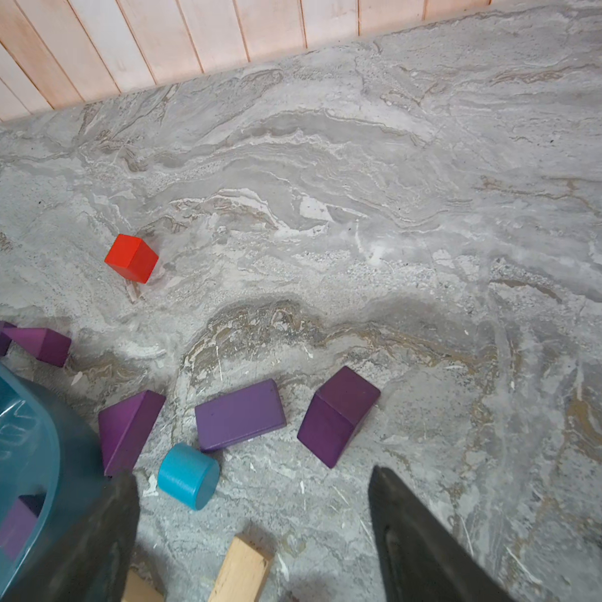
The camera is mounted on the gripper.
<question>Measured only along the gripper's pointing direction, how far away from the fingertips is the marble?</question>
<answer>0.20 meters</answer>
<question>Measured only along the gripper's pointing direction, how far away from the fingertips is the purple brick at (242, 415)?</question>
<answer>0.11 meters</answer>
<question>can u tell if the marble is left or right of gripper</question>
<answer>right</answer>
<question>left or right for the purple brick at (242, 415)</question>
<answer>left</answer>
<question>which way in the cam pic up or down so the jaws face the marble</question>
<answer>up</answer>
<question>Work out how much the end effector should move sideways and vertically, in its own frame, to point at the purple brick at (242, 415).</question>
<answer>left by 0.01 meters / down by 0.08 meters</answer>
